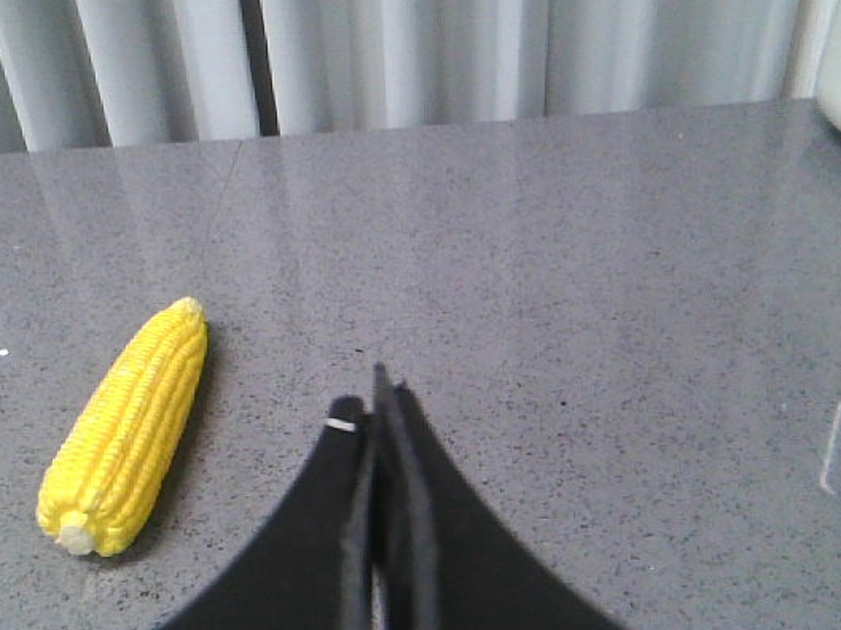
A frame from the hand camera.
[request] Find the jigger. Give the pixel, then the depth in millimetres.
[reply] This photo doesn't show any jigger.
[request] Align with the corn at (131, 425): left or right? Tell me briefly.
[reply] left
